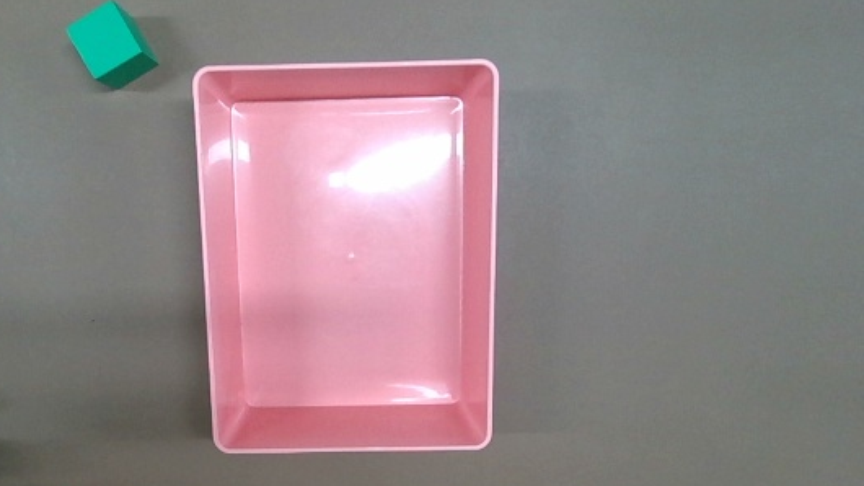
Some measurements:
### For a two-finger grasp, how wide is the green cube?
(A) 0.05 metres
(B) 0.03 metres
A

